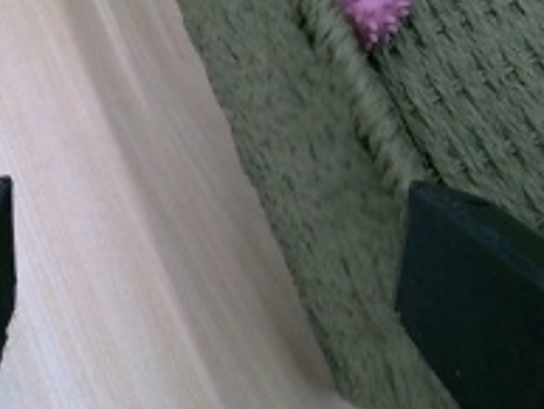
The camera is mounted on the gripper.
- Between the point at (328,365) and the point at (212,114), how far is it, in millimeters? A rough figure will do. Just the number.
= 98
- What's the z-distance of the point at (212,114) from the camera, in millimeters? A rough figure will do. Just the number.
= 231
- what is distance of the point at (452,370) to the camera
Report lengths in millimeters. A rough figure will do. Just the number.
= 93
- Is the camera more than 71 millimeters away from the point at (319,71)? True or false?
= True.
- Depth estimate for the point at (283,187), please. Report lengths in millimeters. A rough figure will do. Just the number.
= 185
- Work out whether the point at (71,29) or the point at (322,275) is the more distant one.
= point at (71,29)
